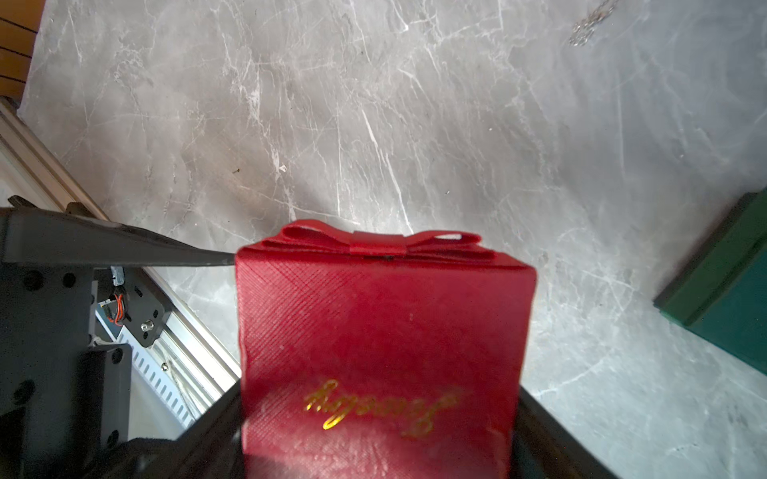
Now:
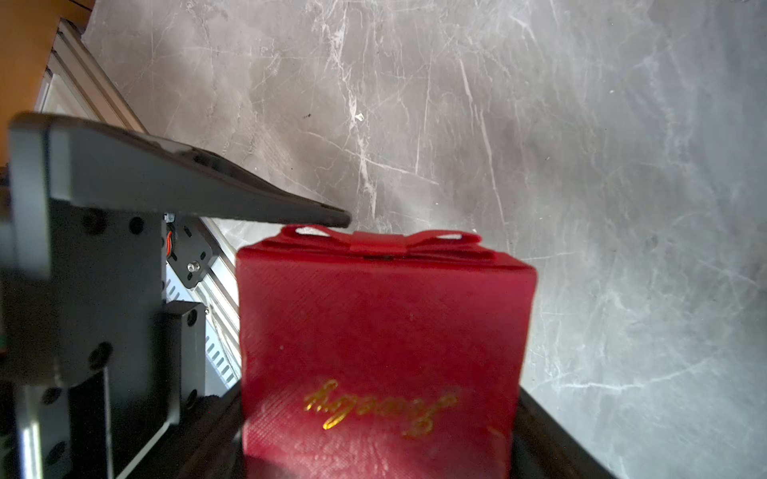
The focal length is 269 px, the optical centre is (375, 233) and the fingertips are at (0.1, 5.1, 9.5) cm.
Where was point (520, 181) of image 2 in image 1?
[428, 215]
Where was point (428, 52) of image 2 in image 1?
[334, 105]
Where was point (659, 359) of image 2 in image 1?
[566, 363]
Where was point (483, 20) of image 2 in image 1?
[376, 73]
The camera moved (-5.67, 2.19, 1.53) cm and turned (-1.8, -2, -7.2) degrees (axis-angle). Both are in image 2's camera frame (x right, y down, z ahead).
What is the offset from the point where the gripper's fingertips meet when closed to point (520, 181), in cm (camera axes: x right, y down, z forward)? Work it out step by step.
Match in image 1: (428, 215)
Lens distortion: small
Corrected for the turn = (428, 215) rotated by (1.8, 2, 7.2) degrees = (440, 214)
Disparity in x = 440 - 520 = -80 px
Pixels from centre = 440 - 375 = 65 px
Depth = (focal length * move right - pixels from centre * move ahead) / disparity = (269 * (-5.67) - 65 * 1.53) / (-80) = (-1525.23 - 99.45) / (-80) = -1624.68 / (-80) = 20.3 cm
Right of the camera ~ 11.0 cm
Down from the camera ~ -3.7 cm
From the fingertips = (right, down, depth) - fingertips = (11.0, -3.7, 20.3) - (0.1, 5.1, 9.5) = (10.9, -8.8, 10.8) cm
Is that point where the fingertips would close? no
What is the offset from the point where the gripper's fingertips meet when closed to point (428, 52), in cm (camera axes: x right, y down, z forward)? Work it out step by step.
Match in image 1: (334, 105)
Lens distortion: small
Corrected for the turn = (334, 105) rotated by (1.8, 2, 7.2) degrees = (360, 91)
Disparity in x = 360 - 428 = -68 px
Pixels from centre = 360 - 375 = -15 px
Depth = (focal length * move right - pixels from centre * move ahead) / disparity = (269 * (-5.67) - (-15) * 1.53) / (-68) = (-1525.23 - (-22.95)) / (-68) = -1502.28 / (-68) = 22.1 cm
Right of the camera ~ 4.4 cm
Down from the camera ~ -13.8 cm
From the fingertips = (right, down, depth) - fingertips = (4.4, -13.8, 22.1) - (0.1, 5.1, 9.5) = (4.3, -18.9, 12.6) cm
Is that point where the fingertips would close? no
